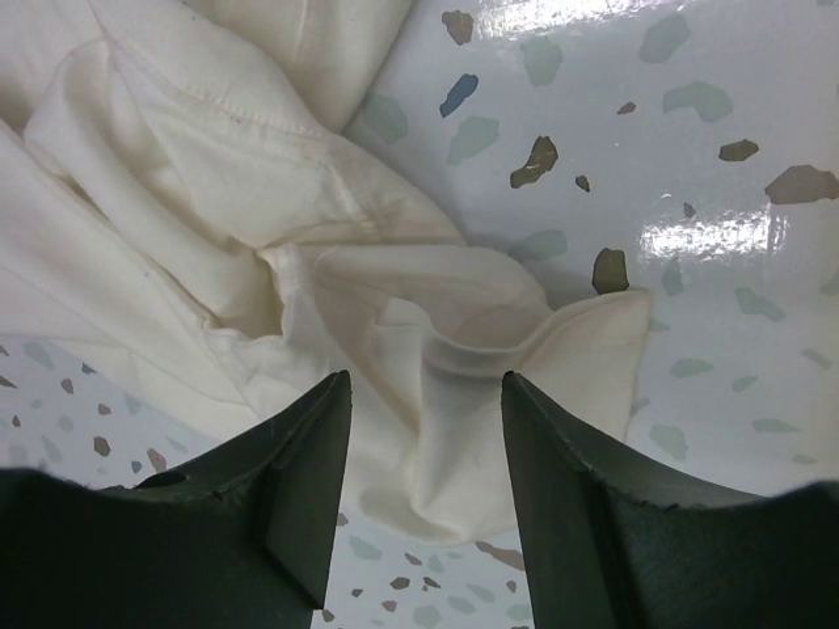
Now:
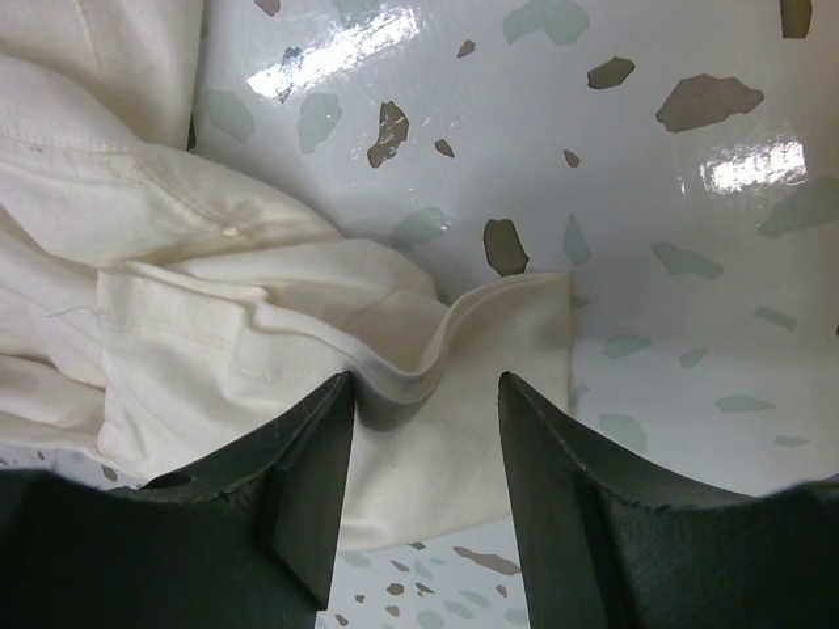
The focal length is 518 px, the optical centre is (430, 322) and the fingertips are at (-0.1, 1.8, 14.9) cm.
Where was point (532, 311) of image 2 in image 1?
[614, 329]
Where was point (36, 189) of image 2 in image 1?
[210, 155]
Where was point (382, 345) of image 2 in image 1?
[479, 345]
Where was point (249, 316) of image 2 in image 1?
[377, 303]
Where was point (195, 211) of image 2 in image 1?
[358, 201]
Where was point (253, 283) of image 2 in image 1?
[377, 275]
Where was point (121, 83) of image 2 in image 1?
[308, 72]
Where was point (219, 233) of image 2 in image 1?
[357, 224]
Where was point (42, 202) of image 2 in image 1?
[214, 168]
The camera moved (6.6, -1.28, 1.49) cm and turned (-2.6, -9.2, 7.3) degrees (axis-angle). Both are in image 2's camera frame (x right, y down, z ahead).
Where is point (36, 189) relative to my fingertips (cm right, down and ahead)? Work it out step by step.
In image 1: (210, 155)
Lens distortion: small
With the camera's turn undone = (210, 155) rotated by (2.6, 9.2, -7.3) degrees = (281, 162)
Shift in x = 281 − 36 = 245 px
Pixels from centre = 281 − 430 = -149 px
Depth = (focal length × move right − pixels from centre × move ahead) ÷ shift = (518 × 6.6 − (-149) × 1.49) ÷ 245 = (3418.8 − (-222.01)) ÷ 245 = 3640.81 ÷ 245 = 14.9 cm
Right of the camera ≈ -11.5 cm
Down from the camera ≈ -3.9 cm
Offset = (right, down, depth) − fingertips = (-11.5, -3.9, 14.9) − (-0.1, 1.8, 14.9) = (-11.4, -5.7, 0.0) cm
Would closing now pinch that exact spot? no
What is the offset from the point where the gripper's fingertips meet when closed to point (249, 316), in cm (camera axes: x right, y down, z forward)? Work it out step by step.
In image 1: (377, 303)
Lens distortion: small
With the camera's turn undone = (377, 303) rotated by (2.6, 9.2, -7.3) degrees = (457, 281)
Shift in x = 457 − 249 = 208 px
Pixels from centre = 457 − 430 = 27 px
Depth = (focal length × move right − pixels from centre × move ahead) ÷ shift = (518 × 6.6 − 27 × 1.49) ÷ 208 = (3418.8 − 40.23) ÷ 208 = 3378.57 ÷ 208 = 16.2 cm
Right of the camera = (x − centre x) × depth ÷ focal length = (249 − 430) × 16.2 ÷ 518 = -5.7 cm
Down from the camera = (y − centre y) × depth ÷ focal length = (316 − 322) × 16.2 ÷ 518 = -0.2 cm
Offset = (right, down, depth) − fingertips = (-5.7, -0.2, 16.2) − (-0.1, 1.8, 14.9) = (-5.6, -2.0, 1.3) cm
Would closing now pinch that exact spot? no
